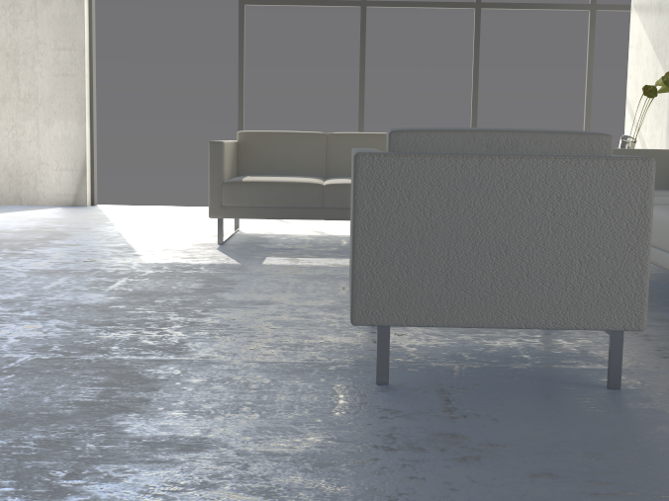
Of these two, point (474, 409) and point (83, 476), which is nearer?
point (83, 476)

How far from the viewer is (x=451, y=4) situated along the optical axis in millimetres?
7307

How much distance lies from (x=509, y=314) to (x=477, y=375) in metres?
0.23

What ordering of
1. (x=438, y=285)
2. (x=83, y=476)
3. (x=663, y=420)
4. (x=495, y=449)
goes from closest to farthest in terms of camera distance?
(x=83, y=476) < (x=495, y=449) < (x=663, y=420) < (x=438, y=285)

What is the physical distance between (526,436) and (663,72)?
4404 mm

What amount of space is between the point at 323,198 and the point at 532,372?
8.93 feet

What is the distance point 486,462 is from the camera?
1733 mm

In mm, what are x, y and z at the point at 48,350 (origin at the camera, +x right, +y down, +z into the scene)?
(-828, 289, 2551)

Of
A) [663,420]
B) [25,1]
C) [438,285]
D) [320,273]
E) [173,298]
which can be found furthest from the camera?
[25,1]

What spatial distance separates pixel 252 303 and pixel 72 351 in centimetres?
88

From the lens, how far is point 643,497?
5.18ft

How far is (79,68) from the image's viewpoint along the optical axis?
7.26 m

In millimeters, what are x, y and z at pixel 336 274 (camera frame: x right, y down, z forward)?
(11, 109, 4038)

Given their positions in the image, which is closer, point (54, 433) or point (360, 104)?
point (54, 433)

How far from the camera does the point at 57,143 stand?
7.34m

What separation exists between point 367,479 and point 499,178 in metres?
0.88

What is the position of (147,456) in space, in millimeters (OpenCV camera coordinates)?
(-367, 405, 1736)

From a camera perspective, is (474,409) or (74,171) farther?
(74,171)

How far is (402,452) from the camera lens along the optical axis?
1783 mm

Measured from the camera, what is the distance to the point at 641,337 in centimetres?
285

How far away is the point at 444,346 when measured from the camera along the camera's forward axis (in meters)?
2.69

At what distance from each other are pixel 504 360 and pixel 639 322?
0.45 metres

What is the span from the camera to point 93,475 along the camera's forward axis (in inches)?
64.3
